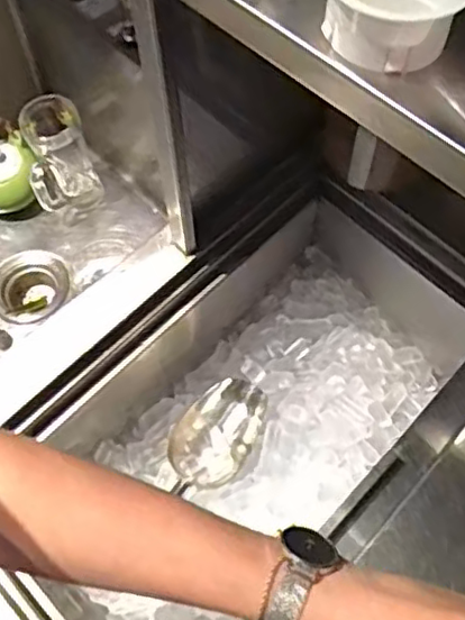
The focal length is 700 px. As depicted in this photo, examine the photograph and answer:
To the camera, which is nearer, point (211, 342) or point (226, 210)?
point (226, 210)

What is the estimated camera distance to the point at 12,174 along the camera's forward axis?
1.067 metres

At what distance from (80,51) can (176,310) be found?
0.548m

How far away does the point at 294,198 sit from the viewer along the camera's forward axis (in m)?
0.754

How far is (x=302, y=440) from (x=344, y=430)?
4.8 cm

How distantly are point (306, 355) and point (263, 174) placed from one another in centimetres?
24.4

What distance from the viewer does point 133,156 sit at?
1.122 metres

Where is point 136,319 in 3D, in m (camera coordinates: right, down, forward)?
(-0.092, 0.009, 0.683)

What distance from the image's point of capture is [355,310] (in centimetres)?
86.6

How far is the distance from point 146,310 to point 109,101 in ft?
2.183

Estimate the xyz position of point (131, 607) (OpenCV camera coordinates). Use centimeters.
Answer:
(-9.6, 28.4, 70.1)

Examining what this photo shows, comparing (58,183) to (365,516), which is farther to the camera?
(58,183)

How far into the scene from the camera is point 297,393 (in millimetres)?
846

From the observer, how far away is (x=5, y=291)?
41.32 inches

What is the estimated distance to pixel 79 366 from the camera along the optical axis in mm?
658

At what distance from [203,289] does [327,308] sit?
0.207 meters

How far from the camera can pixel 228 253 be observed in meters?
0.730

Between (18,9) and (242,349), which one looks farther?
(18,9)

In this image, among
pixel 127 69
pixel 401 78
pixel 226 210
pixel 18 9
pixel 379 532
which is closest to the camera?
pixel 401 78

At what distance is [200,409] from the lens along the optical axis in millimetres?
804

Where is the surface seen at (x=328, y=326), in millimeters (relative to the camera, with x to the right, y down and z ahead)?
(120, 20, 873)

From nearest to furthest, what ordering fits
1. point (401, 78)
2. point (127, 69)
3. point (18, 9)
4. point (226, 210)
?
point (401, 78) → point (226, 210) → point (18, 9) → point (127, 69)

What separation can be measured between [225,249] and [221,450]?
228 mm
